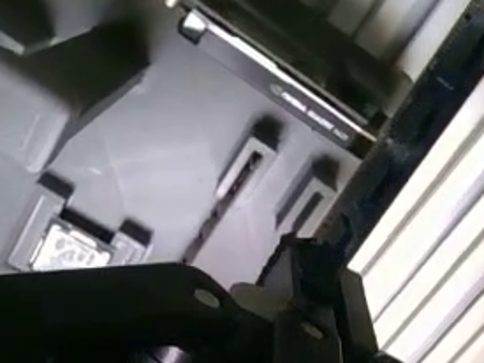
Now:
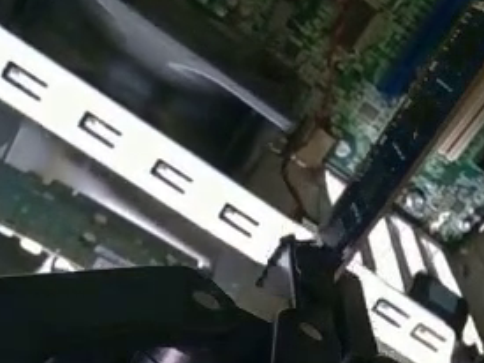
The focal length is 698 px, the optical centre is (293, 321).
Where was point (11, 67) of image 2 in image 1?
out of view
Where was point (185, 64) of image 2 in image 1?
out of view
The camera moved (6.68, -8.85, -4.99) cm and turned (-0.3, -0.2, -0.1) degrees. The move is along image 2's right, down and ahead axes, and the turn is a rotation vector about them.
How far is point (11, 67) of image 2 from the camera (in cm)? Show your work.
Same point in image 1: out of view, so can't triangulate
Depth by eye ≈ 17.8 cm
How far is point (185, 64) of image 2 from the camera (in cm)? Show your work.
Same point in image 1: out of view, so can't triangulate
Depth by eye ≈ 19.3 cm
